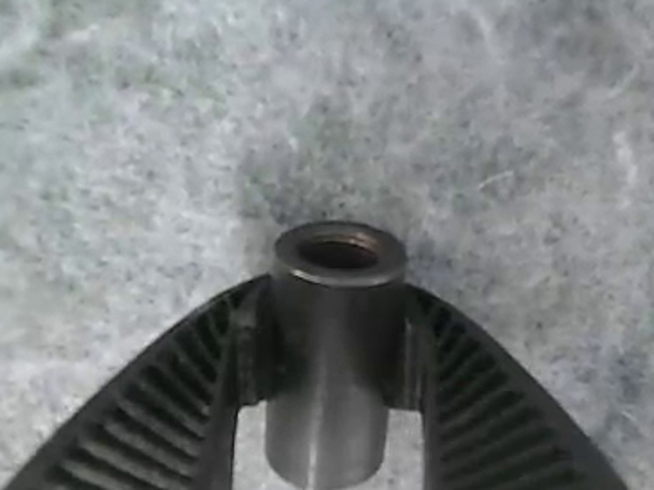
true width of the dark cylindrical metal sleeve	15mm
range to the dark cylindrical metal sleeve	105mm
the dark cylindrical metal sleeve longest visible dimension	38mm
